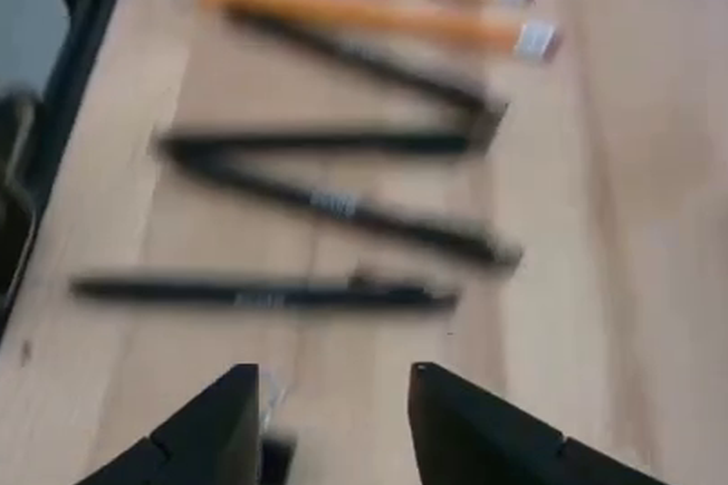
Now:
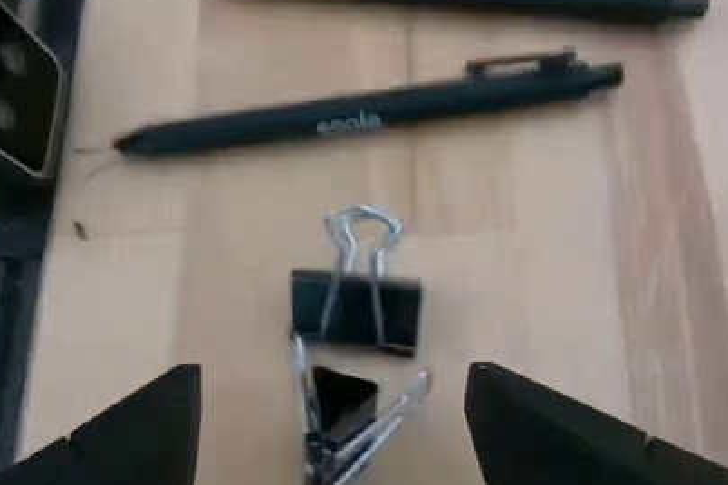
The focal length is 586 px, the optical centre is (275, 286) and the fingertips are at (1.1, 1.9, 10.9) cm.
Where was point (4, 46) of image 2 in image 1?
out of view
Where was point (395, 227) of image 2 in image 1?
[281, 389]
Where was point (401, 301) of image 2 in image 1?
[276, 451]
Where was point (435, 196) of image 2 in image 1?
[314, 368]
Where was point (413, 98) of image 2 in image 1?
[309, 288]
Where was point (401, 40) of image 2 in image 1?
[308, 240]
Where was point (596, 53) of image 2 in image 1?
[445, 279]
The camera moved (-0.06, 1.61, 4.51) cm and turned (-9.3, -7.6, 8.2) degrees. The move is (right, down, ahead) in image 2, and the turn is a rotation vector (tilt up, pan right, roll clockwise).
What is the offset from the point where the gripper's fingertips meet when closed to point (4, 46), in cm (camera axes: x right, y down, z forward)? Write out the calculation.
Same point in image 1: out of view, so can't triangulate
Depth ≈ 16.2 cm
Right of the camera = (x − centre x) × depth ÷ focal length = (4 − 275) × 16.2 ÷ 586 = -7.5 cm
Down from the camera = (y − centre y) × depth ÷ focal length = (46 − 286) × 16.2 ÷ 586 = -6.6 cm
Offset = (right, down, depth) − fingertips = (-7.5, -6.6, 16.2) − (1.1, 1.9, 10.9) = (-8.6, -8.5, 5.3) cm
Between the fingers? no
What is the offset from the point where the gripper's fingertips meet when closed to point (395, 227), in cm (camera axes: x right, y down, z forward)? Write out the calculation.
Same point in image 1: (281, 389)
Lens distortion: small
Corrected for the turn = (281, 389) rotated by (9.3, 7.6, -8.2) degrees = (366, 286)
Shift in y = 286 − 227 = 59 px
Pixels from centre = 286 − 286 = 0 px
Depth = (focal length × move down − pixels from centre × move ahead) ÷ shift = (586 × 1.61 − 0 × 4.51) ÷ 59 = (943.46 − 0) ÷ 59 = 943.46 ÷ 59 = 16.0 cm
Right of the camera = (x − centre x) × depth ÷ focal length = (395 − 275) × 16.0 ÷ 586 = 3.3 cm
Down from the camera = (y − centre y) × depth ÷ focal length = (227 − 286) × 16.0 ÷ 586 = -1.6 cm
Offset = (right, down, depth) − fingertips = (3.3, -1.6, 16.0) − (1.1, 1.9, 10.9) = (2.2, -3.5, 5.1) cm
Between the fingers? no
